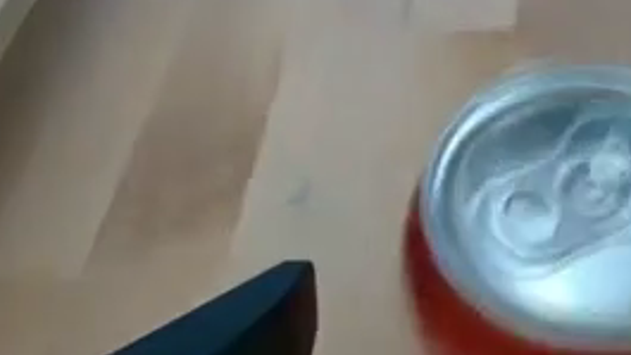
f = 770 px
[request] From the camera, how far is the point at column 305, row 96 (cm)? Round it.
[reply] 31
[request] Work out how far the point at column 298, row 132 is from the camera's viewpoint. Answer in cm. Round it.
[reply] 30
[request] Is the point at column 367, row 177 nearer to the camera than the point at column 220, row 332, or the other way round?
[reply] point at column 220, row 332
[request] What's the depth of the point at column 513, row 175 in this frame (cm)? Round it.
[reply] 12
[request] How much distance separates the camera from the point at column 434, row 248 (cm)? Round it.
[reply] 12
[request] how far away is the point at column 513, row 175 from the point at column 298, row 132
Answer in cm. Round it.
[reply] 18
